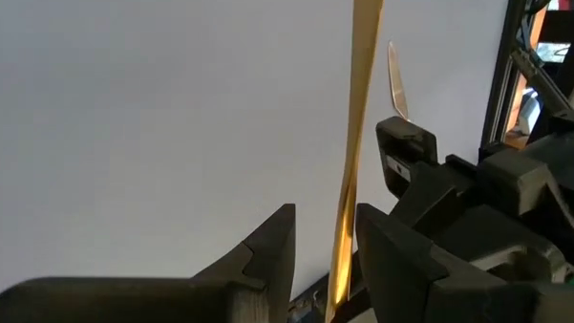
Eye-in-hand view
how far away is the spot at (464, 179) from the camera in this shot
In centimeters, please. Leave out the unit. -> 13.5
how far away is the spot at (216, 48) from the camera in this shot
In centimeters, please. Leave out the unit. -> 22.3
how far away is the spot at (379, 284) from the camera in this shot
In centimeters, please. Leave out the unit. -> 8.2
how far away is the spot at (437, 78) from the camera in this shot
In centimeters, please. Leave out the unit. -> 41.4
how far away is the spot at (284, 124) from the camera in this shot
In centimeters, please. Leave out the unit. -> 28.5
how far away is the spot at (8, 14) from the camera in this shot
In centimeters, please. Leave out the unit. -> 15.7
